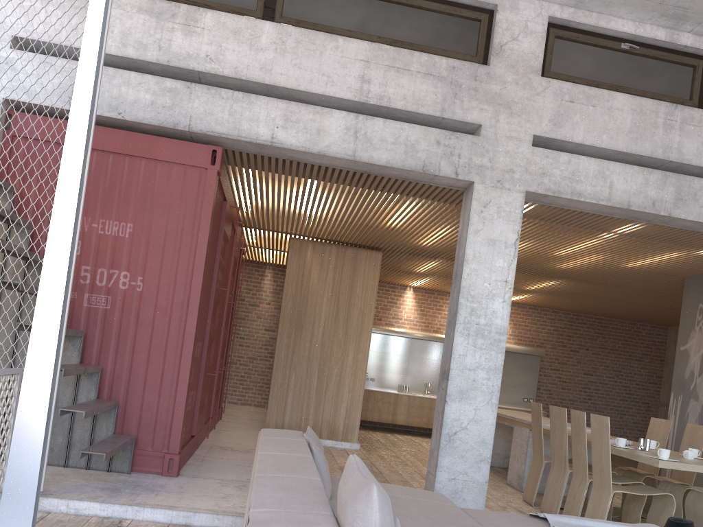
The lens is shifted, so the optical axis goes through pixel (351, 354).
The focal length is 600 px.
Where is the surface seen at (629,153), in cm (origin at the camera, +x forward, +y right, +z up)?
(604, 279, 201)

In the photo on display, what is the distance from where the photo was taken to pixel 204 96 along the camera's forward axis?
5491 millimetres

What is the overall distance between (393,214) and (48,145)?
384 cm

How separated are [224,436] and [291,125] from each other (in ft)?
14.9

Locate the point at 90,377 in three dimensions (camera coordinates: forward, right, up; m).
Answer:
(5.38, -2.33, -0.20)

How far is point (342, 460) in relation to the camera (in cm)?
840

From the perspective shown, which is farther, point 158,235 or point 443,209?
point 443,209

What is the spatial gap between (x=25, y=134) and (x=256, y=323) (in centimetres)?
810

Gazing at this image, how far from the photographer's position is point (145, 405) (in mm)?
5546

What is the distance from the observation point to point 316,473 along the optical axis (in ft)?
9.69

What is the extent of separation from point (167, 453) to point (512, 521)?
124 inches

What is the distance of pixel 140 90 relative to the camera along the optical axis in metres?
5.42

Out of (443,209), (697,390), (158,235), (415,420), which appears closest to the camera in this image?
(158,235)

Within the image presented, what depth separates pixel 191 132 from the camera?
5491 mm

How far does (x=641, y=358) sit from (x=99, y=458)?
13.0 metres

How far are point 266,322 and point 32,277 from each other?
8116 mm

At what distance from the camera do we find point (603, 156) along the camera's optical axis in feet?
20.3

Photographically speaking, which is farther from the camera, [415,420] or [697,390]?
[415,420]

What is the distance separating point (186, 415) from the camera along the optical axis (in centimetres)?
596

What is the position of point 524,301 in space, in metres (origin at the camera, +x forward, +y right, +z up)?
(13.66, 3.92, 1.19)

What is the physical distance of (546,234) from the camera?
7446mm

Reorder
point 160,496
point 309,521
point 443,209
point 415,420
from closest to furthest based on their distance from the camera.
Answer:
1. point 309,521
2. point 160,496
3. point 443,209
4. point 415,420

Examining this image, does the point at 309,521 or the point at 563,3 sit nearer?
the point at 309,521
